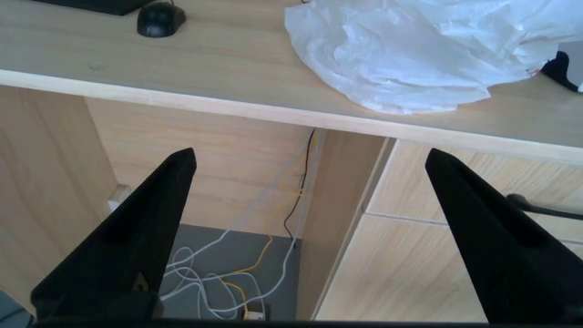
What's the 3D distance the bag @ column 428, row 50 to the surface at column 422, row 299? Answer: About 18.0 inches apart.
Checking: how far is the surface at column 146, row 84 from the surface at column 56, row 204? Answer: The distance is about 30.7 inches.
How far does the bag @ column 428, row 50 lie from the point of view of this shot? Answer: I'd estimate 10.6 inches.
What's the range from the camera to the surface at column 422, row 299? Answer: The depth is 21.5 inches.
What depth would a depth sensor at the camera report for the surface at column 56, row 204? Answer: It's roughly 32.9 inches from the lens.
